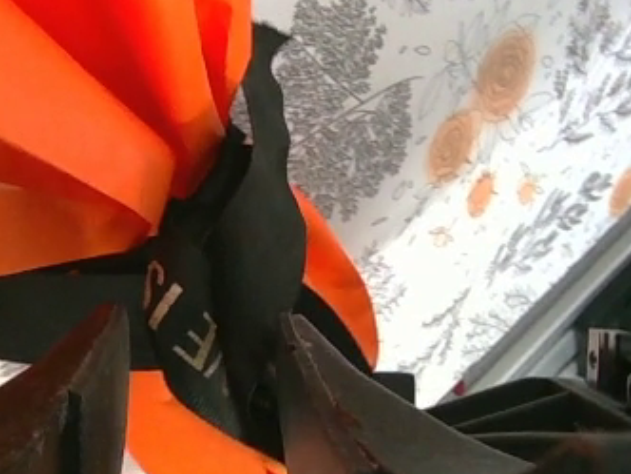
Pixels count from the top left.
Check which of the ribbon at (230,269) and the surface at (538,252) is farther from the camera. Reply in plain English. My answer is the surface at (538,252).
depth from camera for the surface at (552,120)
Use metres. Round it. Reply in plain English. 0.38 m or so.
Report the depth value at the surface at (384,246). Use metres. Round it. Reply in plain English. It's roughly 0.32 m from the lens.
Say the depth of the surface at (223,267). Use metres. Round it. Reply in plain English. That's 0.15 m.
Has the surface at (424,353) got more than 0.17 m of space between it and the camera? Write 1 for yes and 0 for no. 1
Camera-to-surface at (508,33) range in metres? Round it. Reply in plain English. I'd estimate 0.33 m.
